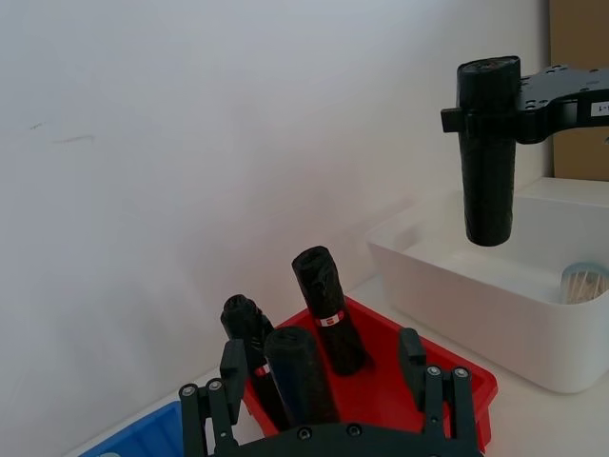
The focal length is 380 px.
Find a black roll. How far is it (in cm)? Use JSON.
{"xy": [314, 267], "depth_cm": 39.2}
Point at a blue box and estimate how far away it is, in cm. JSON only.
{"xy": [153, 437], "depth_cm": 38.2}
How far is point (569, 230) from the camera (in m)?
0.461
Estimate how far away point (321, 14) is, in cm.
52.6
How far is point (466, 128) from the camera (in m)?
0.277
